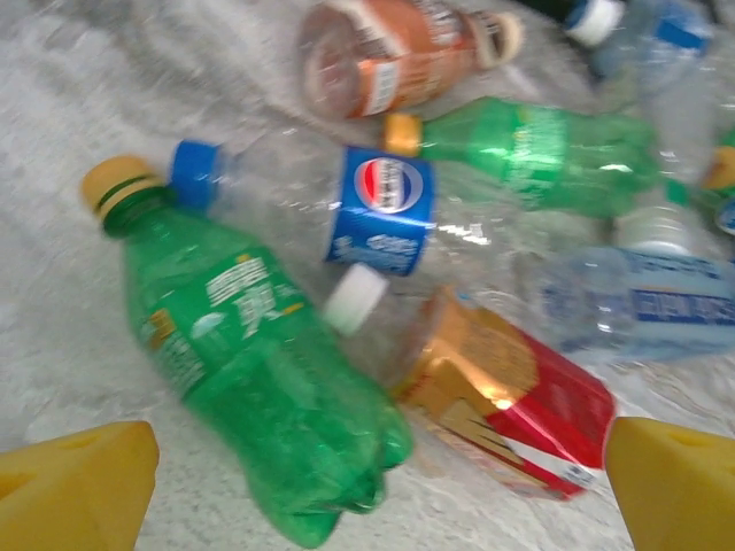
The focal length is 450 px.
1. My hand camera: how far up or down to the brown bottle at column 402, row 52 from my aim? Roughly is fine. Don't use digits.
Up eight centimetres
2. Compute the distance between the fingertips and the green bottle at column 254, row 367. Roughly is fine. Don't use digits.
Seven centimetres
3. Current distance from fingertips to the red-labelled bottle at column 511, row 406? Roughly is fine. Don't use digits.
Ten centimetres
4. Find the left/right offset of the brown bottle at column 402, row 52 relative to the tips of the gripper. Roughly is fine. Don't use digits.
Right one centimetre
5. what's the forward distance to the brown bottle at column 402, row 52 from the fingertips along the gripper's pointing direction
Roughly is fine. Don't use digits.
Eighteen centimetres
